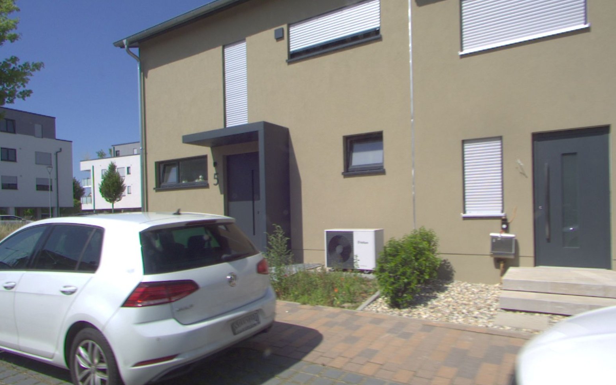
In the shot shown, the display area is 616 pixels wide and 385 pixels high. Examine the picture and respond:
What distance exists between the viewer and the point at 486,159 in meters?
6.86

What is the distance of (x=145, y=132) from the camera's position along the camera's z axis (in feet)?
39.9

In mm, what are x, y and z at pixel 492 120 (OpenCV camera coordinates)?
(3267, -1216, 6790)

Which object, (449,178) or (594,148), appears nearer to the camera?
(594,148)

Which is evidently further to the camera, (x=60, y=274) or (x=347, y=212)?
(x=347, y=212)

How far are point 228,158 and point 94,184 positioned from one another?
209 ft

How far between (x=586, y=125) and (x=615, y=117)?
1.22ft

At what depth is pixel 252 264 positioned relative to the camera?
363 cm

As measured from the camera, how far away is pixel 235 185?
10266 mm

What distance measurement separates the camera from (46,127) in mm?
46205

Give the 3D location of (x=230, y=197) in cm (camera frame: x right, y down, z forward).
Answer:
(-203, 12, 1033)

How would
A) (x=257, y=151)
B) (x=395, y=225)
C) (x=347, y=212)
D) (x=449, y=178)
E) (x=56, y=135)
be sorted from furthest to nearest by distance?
(x=56, y=135)
(x=257, y=151)
(x=347, y=212)
(x=395, y=225)
(x=449, y=178)

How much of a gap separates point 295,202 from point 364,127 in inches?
90.4

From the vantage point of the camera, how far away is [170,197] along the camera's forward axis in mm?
11454

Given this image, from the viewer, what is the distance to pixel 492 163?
681 centimetres

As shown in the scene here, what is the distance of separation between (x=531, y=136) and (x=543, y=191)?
3.02 ft

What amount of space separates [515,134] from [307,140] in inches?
168

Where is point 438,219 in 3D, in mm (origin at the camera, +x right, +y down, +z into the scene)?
(2473, 486, 7223)

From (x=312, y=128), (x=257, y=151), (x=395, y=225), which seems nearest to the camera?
(x=395, y=225)

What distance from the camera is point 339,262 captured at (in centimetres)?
753

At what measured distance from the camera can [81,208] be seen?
81.3m

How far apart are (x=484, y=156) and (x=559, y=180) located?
1.24 m

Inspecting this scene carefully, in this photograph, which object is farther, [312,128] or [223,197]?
[223,197]
